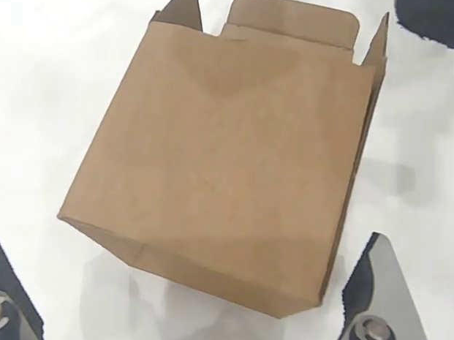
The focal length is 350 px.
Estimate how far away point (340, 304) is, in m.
0.166
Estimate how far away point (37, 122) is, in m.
0.220
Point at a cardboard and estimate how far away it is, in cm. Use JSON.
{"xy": [218, 171], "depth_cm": 10.2}
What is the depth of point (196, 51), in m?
0.118
